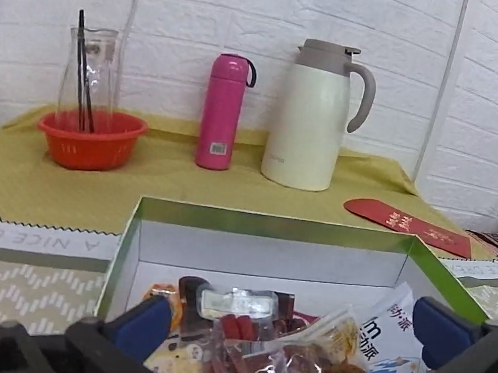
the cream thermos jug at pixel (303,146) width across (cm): 13.9
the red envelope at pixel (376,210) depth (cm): 63.6
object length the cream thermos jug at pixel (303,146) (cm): 25.9
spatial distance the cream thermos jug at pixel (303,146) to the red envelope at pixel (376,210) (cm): 16.5
